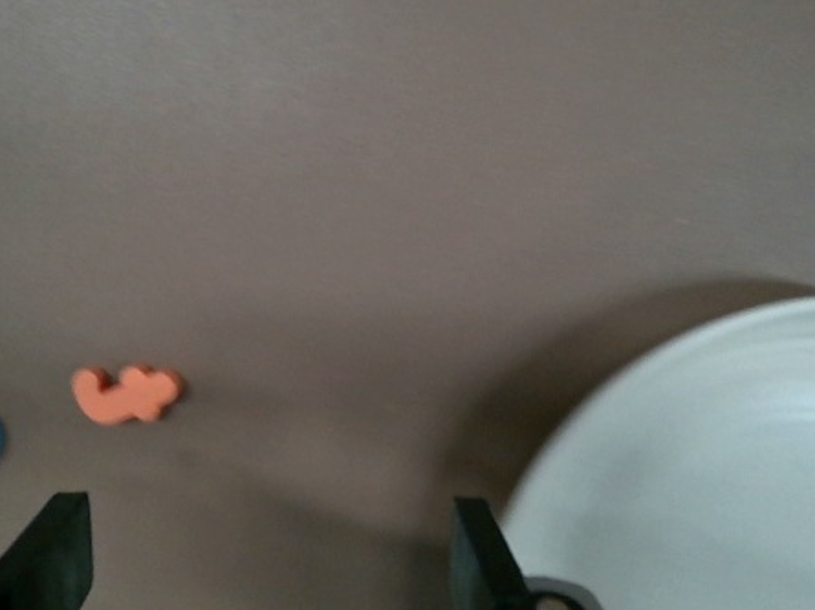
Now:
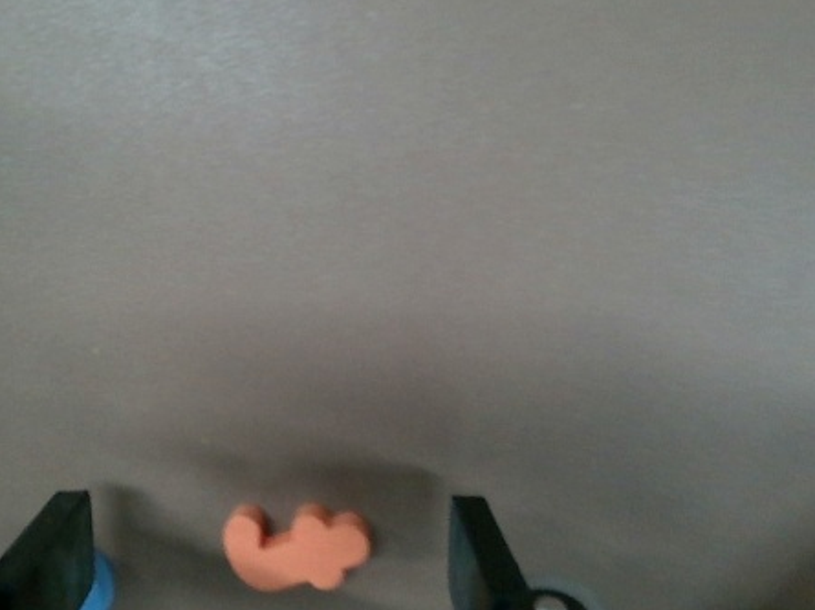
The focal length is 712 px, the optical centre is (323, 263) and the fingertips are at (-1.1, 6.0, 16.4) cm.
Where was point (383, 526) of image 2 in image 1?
[191, 377]
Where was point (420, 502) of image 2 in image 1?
[219, 359]
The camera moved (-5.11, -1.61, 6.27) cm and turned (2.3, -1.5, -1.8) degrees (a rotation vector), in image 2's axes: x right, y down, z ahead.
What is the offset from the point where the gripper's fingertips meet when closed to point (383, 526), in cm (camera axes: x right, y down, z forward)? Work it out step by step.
In image 1: (191, 377)
Lens distortion: small
Without the rotation = (191, 377) rotated by (-2.3, 1.5, 1.8) degrees = (205, 402)
Disparity in x = 205 − 383 = -178 px
Pixels from centre = 205 − 323 = -118 px
Depth = (focal length × move right − pixels from centre × move ahead) ÷ disparity = (712 × (-5.11) − (-118) × 6.27) ÷ (-178) = (-3638.32 − (-739.86)) ÷ (-178) = -2898.46 ÷ (-178) = 16.3 cm
Right of the camera = (x − centre x) × depth ÷ focal length = (383 − 323) × 16.3 ÷ 712 = 1.4 cm
Down from the camera = (y − centre y) × depth ÷ focal length = (526 − 263) × 16.3 ÷ 712 = 6.0 cm
Offset = (right, down, depth) − fingertips = (1.4, 6.0, 16.3) − (-1.1, 6.0, 16.4) = (2.5, 0.0, -0.1) cm
Between the fingers? maybe
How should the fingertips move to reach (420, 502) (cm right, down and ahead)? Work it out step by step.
In image 1: (219, 359)
Lens distortion: small
Without the rotation = (219, 359) rotated by (-2.3, 1.5, 1.8) degrees = (234, 385)
Disparity in x = 234 − 420 = -186 px
Pixels from centre = 234 − 323 = -89 px
Depth = (focal length × move right − pixels from centre × move ahead) ÷ disparity = (712 × (-5.11) − (-89) × 6.27) ÷ (-186) = (-3638.32 − (-558.03)) ÷ (-186) = -3080.29 ÷ (-186) = 16.6 cm
Right of the camera = (x − centre x) × depth ÷ focal length = (420 − 323) × 16.6 ÷ 712 = 2.3 cm
Down from the camera = (y − centre y) × depth ÷ focal length = (502 − 263) × 16.6 ÷ 712 = 5.6 cm
Offset = (right, down, depth) − fingertips = (2.3, 5.6, 16.6) − (-1.1, 6.0, 16.4) = (3.4, -0.4, 0.2) cm
Between the fingers? maybe
